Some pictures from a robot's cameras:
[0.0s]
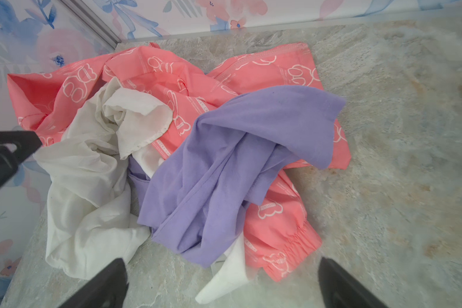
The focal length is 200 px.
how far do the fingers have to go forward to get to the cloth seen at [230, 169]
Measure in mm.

125 mm forward.

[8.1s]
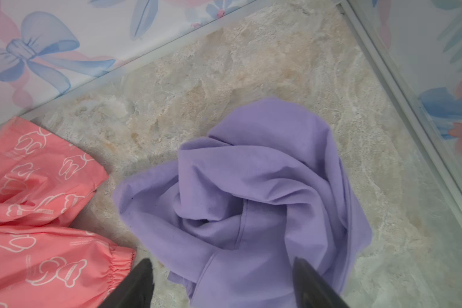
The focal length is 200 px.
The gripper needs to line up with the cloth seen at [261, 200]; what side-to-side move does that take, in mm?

Roughly 40 mm right for the cloth seen at [261, 200].

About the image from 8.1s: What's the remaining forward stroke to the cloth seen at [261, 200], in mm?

Estimated 99 mm.

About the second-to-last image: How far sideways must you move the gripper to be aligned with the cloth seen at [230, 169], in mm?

For the cloth seen at [230, 169]: 10 mm right.

